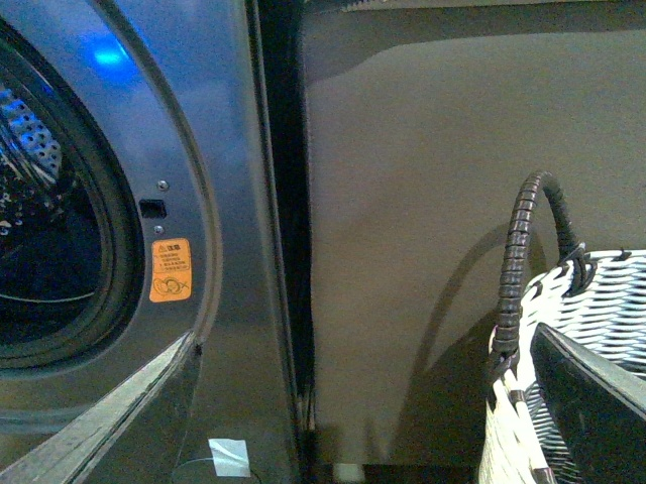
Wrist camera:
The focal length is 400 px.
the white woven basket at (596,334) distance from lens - 34.4 cm
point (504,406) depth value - 18.5 cm
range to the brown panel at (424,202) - 30.5 cm
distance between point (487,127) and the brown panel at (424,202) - 6.7 cm
